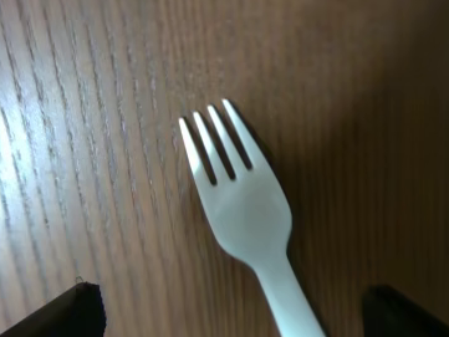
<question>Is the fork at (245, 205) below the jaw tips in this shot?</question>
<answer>No.</answer>
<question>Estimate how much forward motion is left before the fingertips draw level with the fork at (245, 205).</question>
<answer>4.7 cm.</answer>
